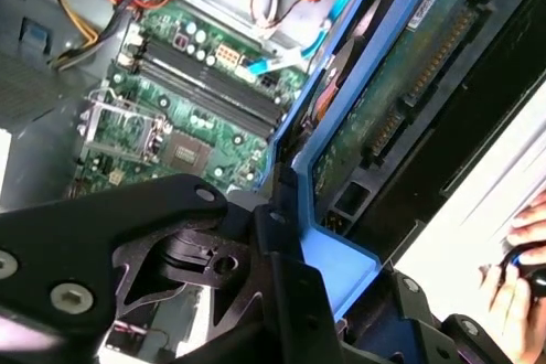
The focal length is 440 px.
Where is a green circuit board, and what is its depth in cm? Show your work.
Location: (175, 23)
Opposite edges: (214, 68), (231, 35)
Span in the image = √((231 − 214)² + (68 − 35)²) = 37 px
True span ≈ 3.1 cm
Depth = focal length × true span / span in the image = 440 × 3.1 / 37 = 36.9 cm
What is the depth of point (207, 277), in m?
0.111
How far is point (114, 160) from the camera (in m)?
0.426
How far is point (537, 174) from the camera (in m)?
0.449
